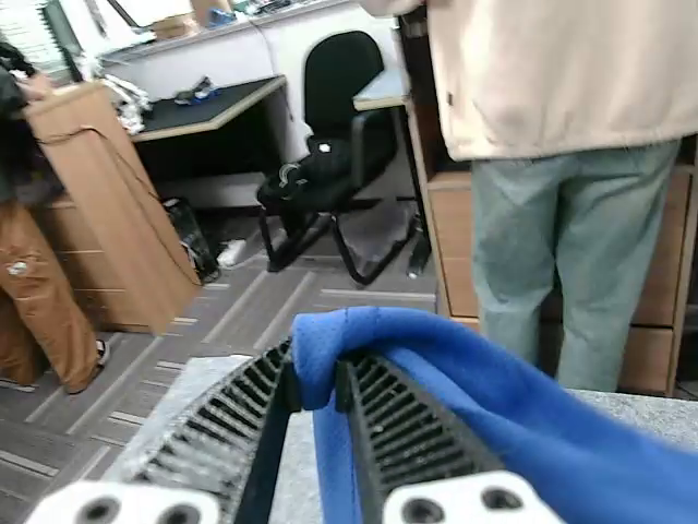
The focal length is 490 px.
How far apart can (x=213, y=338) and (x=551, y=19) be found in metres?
1.444

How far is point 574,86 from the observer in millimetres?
660

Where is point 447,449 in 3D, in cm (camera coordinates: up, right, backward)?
(-3.4, 1.9, -8.7)

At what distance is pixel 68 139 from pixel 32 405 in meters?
0.919

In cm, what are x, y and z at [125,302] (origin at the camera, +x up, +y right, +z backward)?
(-16.3, -73.9, -174.1)

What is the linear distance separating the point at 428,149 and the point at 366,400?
3.182ft

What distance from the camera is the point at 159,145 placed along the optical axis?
2121 mm

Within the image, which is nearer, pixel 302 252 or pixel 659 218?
pixel 659 218

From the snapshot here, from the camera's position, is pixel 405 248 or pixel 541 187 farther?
pixel 405 248

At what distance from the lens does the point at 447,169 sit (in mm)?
1054

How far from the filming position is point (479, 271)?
3.093ft

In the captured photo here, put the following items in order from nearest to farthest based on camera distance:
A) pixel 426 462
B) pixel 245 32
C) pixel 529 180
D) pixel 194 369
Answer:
pixel 426 462 → pixel 194 369 → pixel 529 180 → pixel 245 32

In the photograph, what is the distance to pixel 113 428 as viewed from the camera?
1.506 metres

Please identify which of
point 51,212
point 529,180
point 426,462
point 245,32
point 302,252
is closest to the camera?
point 426,462

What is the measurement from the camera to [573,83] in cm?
65.9

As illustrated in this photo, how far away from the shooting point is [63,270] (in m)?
1.751

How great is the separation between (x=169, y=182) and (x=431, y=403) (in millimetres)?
2402

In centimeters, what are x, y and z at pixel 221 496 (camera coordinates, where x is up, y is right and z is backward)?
(-3.7, -1.8, -7.8)

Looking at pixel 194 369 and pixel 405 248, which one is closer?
pixel 194 369

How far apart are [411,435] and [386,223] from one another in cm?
199.6

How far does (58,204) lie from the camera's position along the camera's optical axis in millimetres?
1543

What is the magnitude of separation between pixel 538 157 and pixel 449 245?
1.192 feet

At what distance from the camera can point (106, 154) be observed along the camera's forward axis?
1587 millimetres
